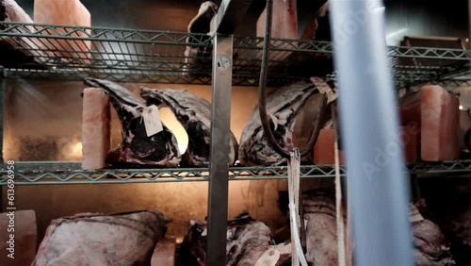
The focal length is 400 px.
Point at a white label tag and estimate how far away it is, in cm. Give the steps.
Pixel: (152, 120)
Endpoints: (150, 106), (154, 133)
Size in the image = √((154 - 150)² + (133 - 106)²) = 27 px
Physical size ≈ 7.4 cm
Depth = focal length · physical size / size in the image = 400 · 7.4 / 27 = 109.6 cm
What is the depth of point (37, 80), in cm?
136.7
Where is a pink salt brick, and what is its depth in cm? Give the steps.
Pixel: (95, 128)
Endpoints: (94, 168), (95, 88)
Size in the image = √((95 - 94)² + (168 - 88)²) = 80 px
Physical size ≈ 20.5 cm
Depth = focal length · physical size / size in the image = 400 · 20.5 / 80 = 102.5 cm
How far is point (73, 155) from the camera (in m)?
1.377
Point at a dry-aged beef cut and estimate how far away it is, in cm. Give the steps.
Pixel: (137, 132)
Endpoints: (94, 78), (161, 166)
Size in the image = √((161 - 94)² + (166 - 78)²) = 111 px
Physical size ≈ 29.8 cm
Depth = focal length · physical size / size in the image = 400 · 29.8 / 111 = 107.4 cm
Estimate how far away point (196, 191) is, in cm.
143.0
